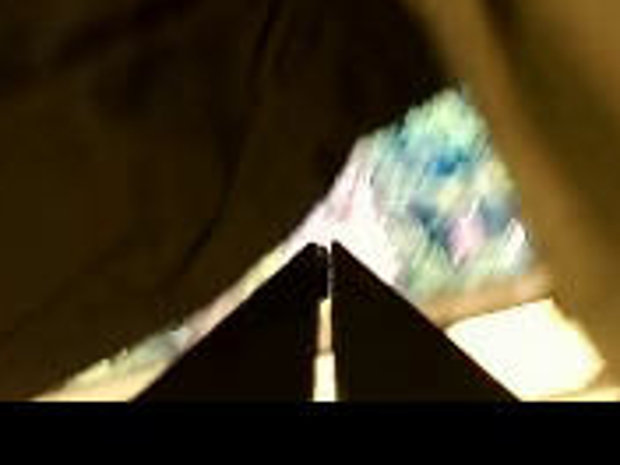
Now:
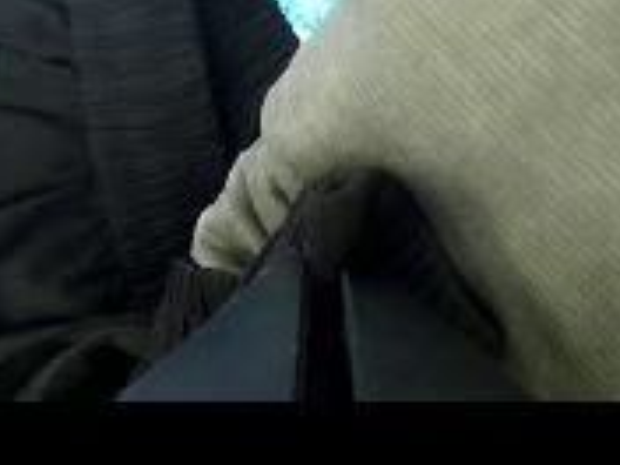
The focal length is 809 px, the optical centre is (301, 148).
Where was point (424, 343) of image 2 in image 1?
on the gripper
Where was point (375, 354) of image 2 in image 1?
on the gripper
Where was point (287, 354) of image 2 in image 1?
on the gripper
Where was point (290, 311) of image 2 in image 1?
on the gripper
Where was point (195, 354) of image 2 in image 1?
on the gripper
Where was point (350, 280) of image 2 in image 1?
on the gripper
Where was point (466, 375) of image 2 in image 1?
on the gripper
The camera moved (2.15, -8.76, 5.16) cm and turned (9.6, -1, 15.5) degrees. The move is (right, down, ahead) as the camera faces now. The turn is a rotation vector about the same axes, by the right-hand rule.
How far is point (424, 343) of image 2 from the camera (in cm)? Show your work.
Match in image 1: it moves with the camera, so can't triangulate
Depth by eye ≈ 11.8 cm
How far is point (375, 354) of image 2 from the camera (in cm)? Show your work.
Match in image 1: it moves with the camera, so can't triangulate
Depth by eye ≈ 11.6 cm
